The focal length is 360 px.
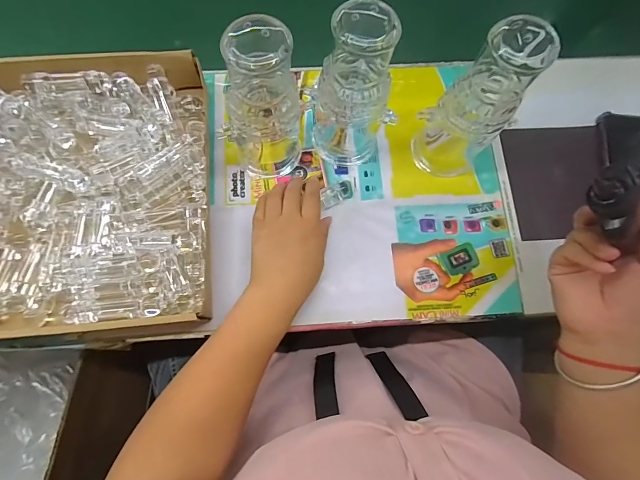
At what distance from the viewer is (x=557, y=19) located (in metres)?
0.871

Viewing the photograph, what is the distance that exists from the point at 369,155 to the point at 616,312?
0.285 meters

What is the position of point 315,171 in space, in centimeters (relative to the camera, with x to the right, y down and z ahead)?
(-0.5, -8.4, 44.2)

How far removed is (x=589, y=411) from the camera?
1.048 feet

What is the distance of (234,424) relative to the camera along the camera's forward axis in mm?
316

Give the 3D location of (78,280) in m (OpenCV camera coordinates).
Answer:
(-0.238, 0.040, 0.345)

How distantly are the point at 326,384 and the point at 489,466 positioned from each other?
0.604 feet

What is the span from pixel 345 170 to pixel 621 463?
0.383m

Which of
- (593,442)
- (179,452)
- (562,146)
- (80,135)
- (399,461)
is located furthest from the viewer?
(562,146)

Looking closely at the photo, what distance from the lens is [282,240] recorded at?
0.360 meters

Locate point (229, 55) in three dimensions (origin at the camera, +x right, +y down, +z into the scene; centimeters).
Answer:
(-6.9, -14.2, 27.7)

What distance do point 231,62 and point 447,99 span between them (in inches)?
8.16

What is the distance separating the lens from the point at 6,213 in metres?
0.379

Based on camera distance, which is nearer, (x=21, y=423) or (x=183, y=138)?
(x=183, y=138)

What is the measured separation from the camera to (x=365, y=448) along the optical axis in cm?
25.4

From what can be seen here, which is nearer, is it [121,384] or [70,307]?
[70,307]

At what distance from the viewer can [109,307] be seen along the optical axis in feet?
1.182

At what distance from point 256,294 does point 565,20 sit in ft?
3.273

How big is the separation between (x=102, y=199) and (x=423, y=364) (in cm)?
44.6

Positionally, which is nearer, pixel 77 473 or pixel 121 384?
pixel 77 473

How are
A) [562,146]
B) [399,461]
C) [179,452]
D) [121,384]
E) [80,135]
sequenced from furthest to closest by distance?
1. [121,384]
2. [562,146]
3. [80,135]
4. [179,452]
5. [399,461]

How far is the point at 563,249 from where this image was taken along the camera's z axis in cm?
31.7

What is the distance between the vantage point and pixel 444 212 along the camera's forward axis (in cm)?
43.4
